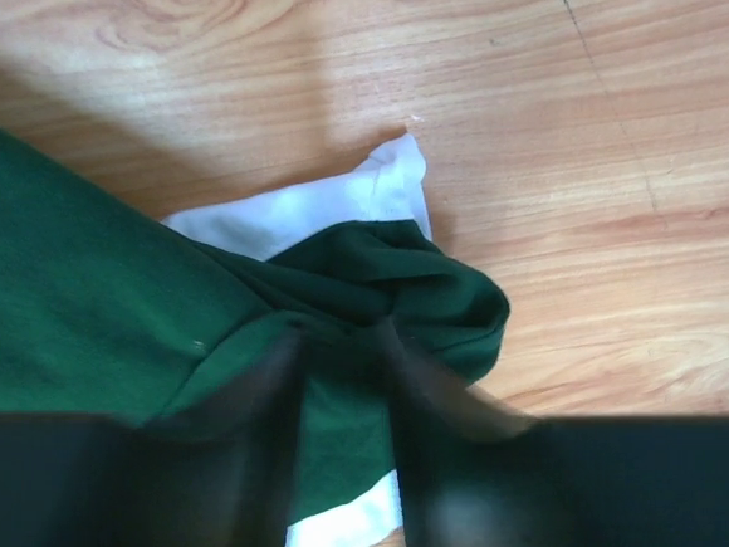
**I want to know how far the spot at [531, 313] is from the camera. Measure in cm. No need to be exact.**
The depth is 23 cm.

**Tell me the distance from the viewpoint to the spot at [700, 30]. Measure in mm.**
The depth is 169 mm.

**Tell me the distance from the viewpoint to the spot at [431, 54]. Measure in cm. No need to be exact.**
The depth is 16 cm.

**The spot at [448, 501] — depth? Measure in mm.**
It's roughly 56 mm from the lens.

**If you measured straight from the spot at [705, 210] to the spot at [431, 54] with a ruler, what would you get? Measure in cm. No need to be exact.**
Approximately 14 cm.

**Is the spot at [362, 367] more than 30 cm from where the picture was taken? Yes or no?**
No

